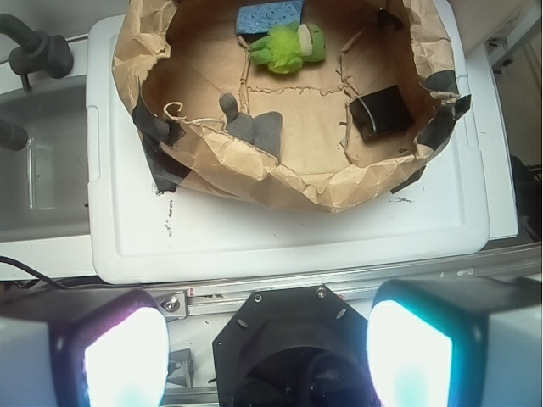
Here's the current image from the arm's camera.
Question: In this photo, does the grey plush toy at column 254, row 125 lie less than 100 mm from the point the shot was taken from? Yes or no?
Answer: No.

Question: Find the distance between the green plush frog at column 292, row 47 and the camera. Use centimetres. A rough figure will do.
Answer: 27 cm.

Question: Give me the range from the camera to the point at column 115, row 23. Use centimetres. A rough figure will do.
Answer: 30 cm.

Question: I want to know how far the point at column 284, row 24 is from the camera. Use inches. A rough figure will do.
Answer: 11 in.

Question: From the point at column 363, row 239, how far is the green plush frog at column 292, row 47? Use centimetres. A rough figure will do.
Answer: 20 cm.

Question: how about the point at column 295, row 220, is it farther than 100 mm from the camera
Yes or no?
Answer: Yes.

